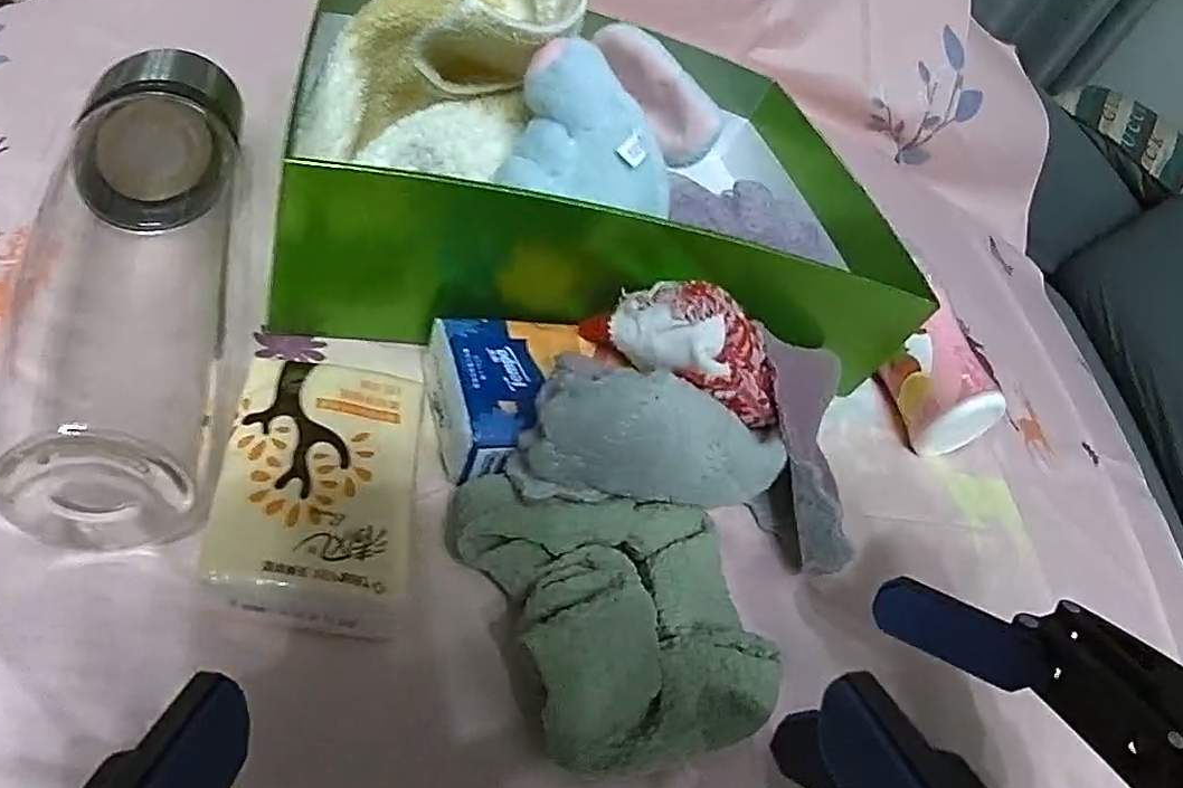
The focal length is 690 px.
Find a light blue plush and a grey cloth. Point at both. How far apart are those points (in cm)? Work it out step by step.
Light blue plush: pixel (568, 153), depth ≈ 19.8 cm
Grey cloth: pixel (611, 432), depth ≈ 17.6 cm
Gap across the image ≈ 9.1 cm
Depth gap = 19.8 - 17.6 = 2.2 cm
Total distance = sqrt(gap across the image^2 + depth gap^2) = sqrt(9.1^2 + 2.2^2) = 9.4 cm
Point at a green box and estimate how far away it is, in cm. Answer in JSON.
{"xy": [375, 255], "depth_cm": 19.0}
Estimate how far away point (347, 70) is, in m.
0.223
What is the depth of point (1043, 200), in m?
0.718
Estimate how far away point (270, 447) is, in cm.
16.4
